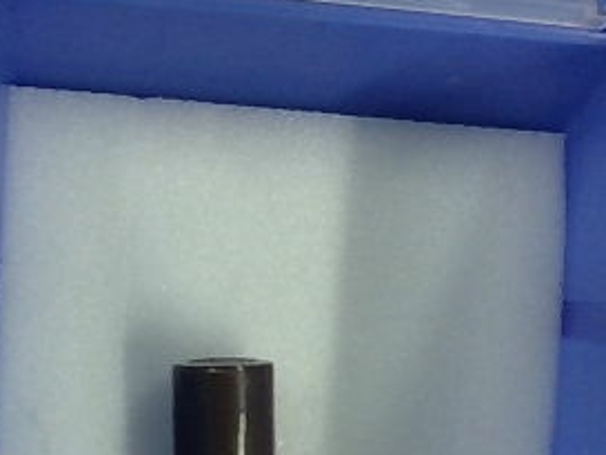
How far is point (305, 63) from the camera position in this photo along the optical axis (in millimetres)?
310

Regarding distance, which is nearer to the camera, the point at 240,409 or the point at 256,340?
the point at 240,409

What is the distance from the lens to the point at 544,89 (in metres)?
0.33

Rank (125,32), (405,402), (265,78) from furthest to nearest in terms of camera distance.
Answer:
(405,402), (265,78), (125,32)

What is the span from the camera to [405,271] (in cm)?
34.0

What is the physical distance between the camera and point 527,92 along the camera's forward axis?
328mm

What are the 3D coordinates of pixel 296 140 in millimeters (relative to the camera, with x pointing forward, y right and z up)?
(335, -2, 28)

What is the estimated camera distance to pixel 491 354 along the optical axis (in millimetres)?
344

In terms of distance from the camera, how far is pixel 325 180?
337 mm

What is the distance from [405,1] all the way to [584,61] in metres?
0.06

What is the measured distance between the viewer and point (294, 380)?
0.33 meters

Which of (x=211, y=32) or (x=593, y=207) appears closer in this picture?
(x=211, y=32)

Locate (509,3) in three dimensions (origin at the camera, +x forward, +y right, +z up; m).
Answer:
(0.300, 0.058, 0.063)

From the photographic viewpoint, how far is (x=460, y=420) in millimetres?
341

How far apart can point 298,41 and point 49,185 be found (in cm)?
9.1

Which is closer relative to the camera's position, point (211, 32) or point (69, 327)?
point (211, 32)

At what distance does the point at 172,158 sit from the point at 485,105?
101 millimetres

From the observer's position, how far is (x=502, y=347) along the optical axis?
1.129 feet

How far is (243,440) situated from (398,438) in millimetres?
66

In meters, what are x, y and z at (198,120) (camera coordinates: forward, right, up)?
(0.330, -0.033, 0.034)

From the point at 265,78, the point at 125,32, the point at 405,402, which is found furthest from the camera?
the point at 405,402

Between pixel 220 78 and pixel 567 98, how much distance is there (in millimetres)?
109
